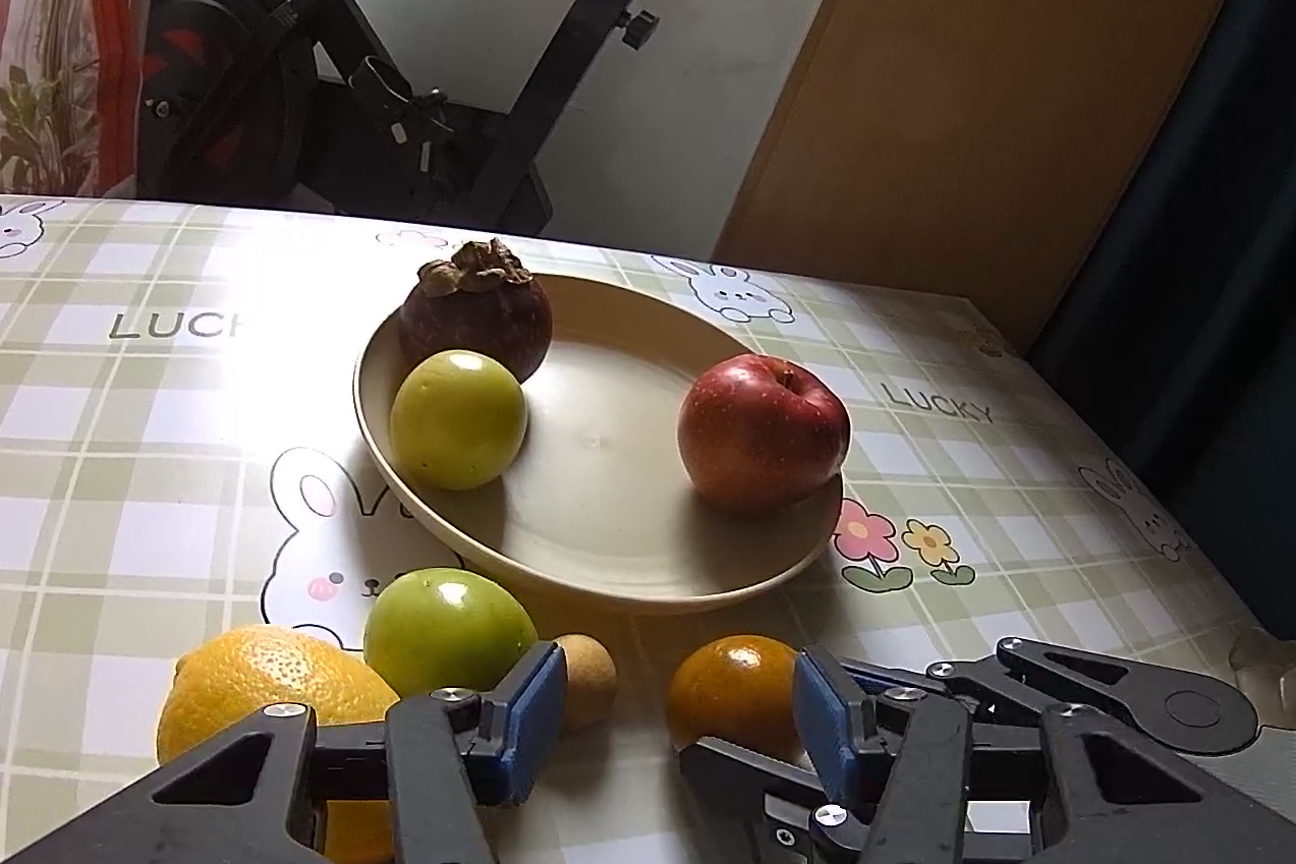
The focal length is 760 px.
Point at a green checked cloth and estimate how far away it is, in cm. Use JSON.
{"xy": [113, 393], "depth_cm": 23.6}
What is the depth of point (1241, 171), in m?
0.464
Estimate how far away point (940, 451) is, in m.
0.411
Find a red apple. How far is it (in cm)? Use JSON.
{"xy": [764, 434], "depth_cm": 26.6}
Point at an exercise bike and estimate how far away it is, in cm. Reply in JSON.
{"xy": [243, 121], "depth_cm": 91.5}
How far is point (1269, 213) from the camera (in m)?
0.445
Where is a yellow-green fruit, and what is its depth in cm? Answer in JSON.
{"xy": [458, 420], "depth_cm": 23.8}
